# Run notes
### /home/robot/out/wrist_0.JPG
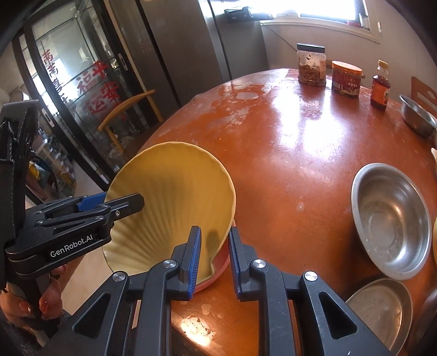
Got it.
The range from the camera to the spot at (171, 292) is 0.06 meters.
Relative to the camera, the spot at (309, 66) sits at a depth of 0.35 meters.
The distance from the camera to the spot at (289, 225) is 0.18 meters.
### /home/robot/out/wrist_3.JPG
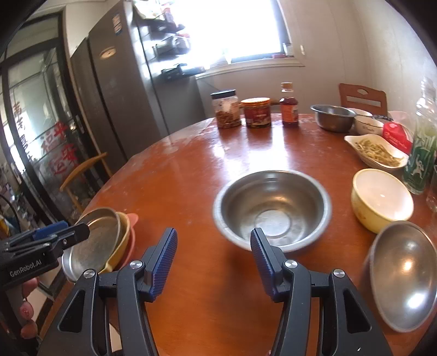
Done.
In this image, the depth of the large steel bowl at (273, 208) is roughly 0.24 meters.
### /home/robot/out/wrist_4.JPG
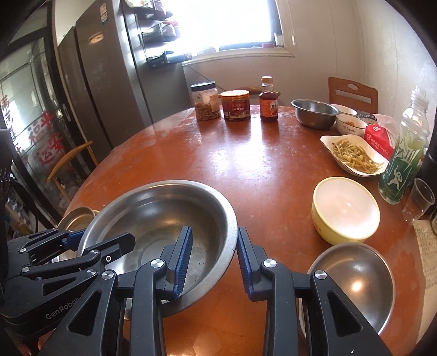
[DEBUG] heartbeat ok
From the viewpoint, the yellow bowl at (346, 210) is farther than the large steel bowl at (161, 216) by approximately 0.03 meters.
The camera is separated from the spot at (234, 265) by 0.20 meters.
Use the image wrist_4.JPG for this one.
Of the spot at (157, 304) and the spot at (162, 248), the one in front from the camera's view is the spot at (157, 304).
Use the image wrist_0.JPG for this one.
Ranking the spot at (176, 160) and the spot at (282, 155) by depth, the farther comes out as the spot at (282, 155).
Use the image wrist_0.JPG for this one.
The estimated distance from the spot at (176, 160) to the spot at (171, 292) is 0.12 meters.
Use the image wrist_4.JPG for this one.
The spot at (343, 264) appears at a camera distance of 0.12 meters.
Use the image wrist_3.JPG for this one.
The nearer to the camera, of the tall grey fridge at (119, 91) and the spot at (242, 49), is the tall grey fridge at (119, 91).
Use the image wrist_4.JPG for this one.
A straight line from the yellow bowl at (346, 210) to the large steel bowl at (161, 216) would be 0.26 meters long.
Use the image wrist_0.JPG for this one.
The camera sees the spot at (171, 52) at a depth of 0.79 meters.
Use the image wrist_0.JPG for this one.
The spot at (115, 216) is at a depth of 0.13 meters.
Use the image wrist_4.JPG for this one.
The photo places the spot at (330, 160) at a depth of 0.32 meters.
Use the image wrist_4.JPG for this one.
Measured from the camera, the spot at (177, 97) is 1.19 meters away.
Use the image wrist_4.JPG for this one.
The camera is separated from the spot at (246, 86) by 1.19 meters.
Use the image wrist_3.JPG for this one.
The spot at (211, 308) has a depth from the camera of 0.15 meters.
